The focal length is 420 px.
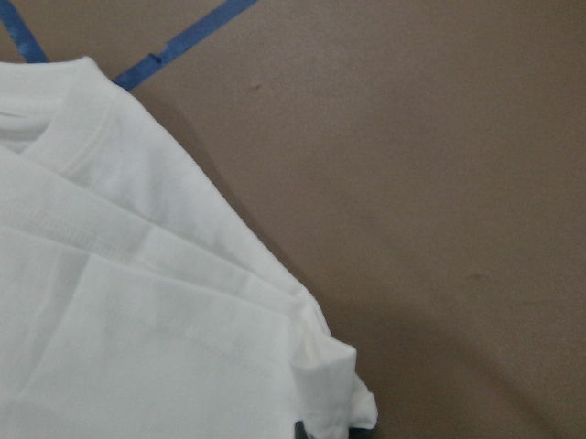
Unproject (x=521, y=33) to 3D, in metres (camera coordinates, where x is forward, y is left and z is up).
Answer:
(0.182, -0.098, 0.080)

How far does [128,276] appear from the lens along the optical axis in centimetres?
17.6

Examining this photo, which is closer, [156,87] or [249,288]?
[249,288]

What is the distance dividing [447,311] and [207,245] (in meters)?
0.10

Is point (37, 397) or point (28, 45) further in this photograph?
point (28, 45)

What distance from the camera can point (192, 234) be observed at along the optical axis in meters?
0.18

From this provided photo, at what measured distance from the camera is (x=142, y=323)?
173mm

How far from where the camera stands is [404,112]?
0.599 ft

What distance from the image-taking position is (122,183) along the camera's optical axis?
7.34 inches

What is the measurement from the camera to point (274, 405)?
16.3 centimetres

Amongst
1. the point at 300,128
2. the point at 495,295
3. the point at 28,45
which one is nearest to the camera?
the point at 495,295

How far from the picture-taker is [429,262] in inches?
6.67

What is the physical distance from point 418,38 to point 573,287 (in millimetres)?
121

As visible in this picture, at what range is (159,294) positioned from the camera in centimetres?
17.4

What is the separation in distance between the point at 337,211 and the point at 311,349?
5.7cm

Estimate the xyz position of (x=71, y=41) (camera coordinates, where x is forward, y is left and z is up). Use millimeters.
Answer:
(209, 110, 87)

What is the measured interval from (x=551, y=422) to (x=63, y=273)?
7.88 inches

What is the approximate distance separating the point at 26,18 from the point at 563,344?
0.29m

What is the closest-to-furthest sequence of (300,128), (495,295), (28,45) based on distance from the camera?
(495,295)
(300,128)
(28,45)

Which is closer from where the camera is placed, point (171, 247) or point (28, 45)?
point (171, 247)

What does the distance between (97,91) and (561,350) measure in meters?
0.22

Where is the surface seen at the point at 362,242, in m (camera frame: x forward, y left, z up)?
(0.174, -0.028, -0.010)

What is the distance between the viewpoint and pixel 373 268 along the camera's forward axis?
0.563 feet
